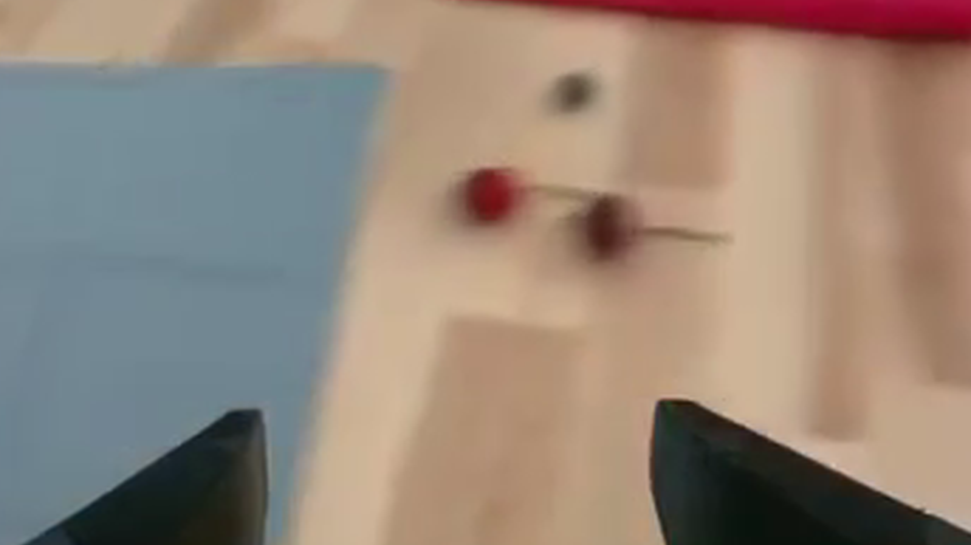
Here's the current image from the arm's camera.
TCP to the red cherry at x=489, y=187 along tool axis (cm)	23
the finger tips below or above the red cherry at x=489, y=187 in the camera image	below
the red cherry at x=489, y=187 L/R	right
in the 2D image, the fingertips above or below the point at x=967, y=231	below
